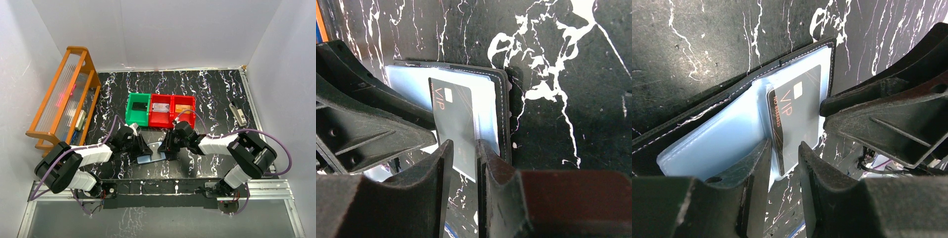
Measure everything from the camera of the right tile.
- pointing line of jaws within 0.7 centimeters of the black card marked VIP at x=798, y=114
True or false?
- false
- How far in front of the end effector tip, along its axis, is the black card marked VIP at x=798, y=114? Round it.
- 2 centimeters
